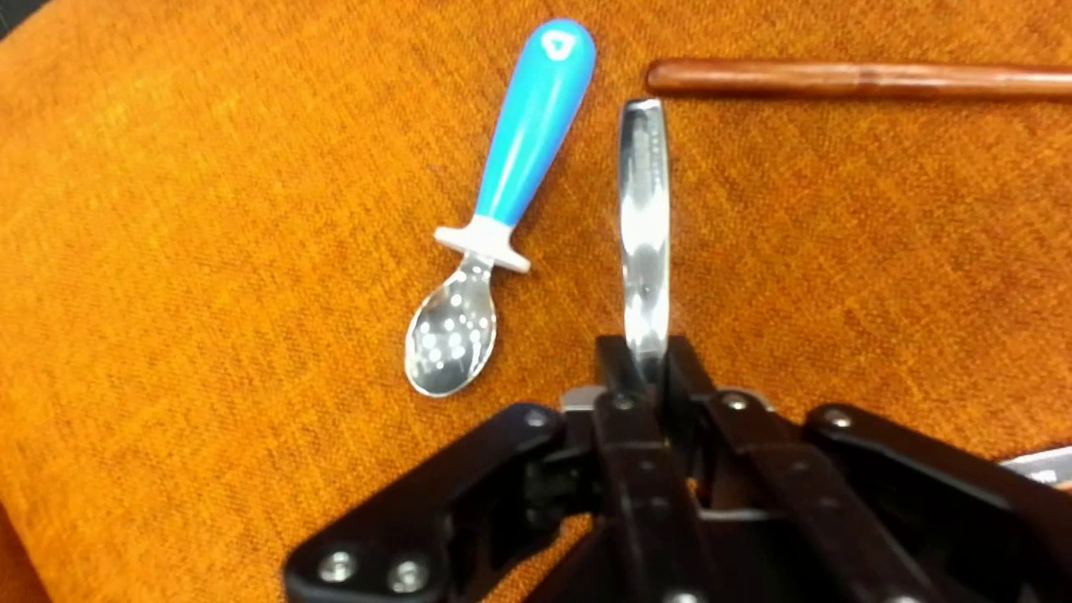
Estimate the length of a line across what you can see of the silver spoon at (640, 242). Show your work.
Actual span ≈ 1.2 cm
Opposite edges: (621, 242), (669, 242)
Span in the image = 669 - 621 = 48 px
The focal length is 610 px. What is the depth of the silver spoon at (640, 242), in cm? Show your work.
Distance from the camera = focal length * actual span / span in the image = 610 * 1.2 / 48 = 15.2 cm
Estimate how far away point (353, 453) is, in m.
0.202
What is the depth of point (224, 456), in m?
0.210
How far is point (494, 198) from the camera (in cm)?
19.1
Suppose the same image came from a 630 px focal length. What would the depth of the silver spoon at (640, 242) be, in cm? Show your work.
Distance from the camera = focal length * actual span / span in the image = 630 * 1.2 / 48 = 15.8 cm
